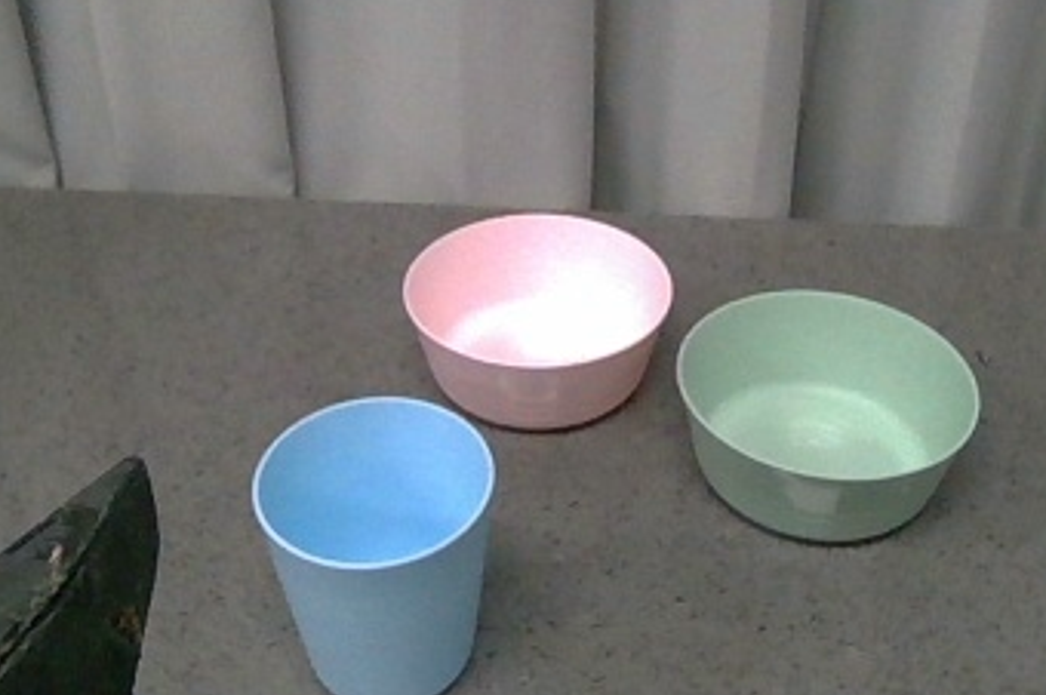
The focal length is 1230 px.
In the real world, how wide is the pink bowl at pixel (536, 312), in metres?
~0.116 metres

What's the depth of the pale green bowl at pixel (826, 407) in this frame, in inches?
~21.4 inches

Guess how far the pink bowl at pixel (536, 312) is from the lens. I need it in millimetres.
~609 millimetres

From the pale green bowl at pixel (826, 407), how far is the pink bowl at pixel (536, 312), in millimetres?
~149 millimetres

